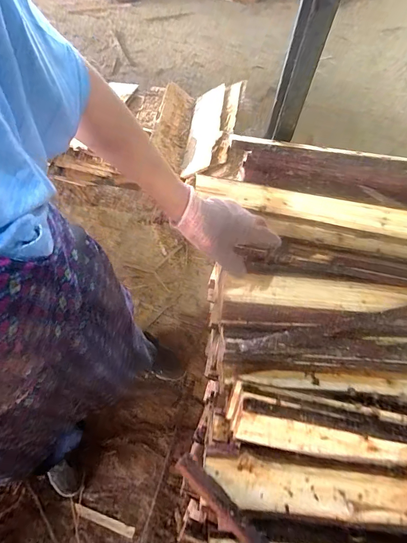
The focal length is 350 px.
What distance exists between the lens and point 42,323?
12.03 inches

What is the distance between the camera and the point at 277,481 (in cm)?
55.9

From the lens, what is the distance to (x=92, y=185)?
1.669m

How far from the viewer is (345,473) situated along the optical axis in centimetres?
57.2

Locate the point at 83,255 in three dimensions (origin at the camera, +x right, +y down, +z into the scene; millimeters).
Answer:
(-170, -26, 485)

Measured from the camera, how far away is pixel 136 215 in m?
1.627

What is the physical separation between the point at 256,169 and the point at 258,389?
1.395 feet

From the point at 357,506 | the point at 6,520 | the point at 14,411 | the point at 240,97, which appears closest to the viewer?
the point at 14,411

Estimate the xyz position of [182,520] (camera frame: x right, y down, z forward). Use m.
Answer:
(-0.064, 0.744, 1.106)

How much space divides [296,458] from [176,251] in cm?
108.5

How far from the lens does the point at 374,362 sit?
62.8 centimetres

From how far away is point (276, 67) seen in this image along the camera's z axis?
2.161m

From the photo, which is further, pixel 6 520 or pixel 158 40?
pixel 158 40

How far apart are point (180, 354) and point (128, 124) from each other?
1061 millimetres

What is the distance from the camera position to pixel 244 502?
545 millimetres

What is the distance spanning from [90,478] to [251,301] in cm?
92.1

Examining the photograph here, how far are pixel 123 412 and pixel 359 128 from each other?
82.15 inches

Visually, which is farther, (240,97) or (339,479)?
(240,97)

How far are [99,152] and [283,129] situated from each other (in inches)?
17.77

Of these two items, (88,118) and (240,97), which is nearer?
(88,118)

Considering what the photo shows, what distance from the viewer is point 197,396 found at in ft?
4.203

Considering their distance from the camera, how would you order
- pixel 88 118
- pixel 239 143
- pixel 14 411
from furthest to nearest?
1. pixel 239 143
2. pixel 14 411
3. pixel 88 118

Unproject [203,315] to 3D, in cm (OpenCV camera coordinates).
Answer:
(-0.2, 16.9, 142.9)
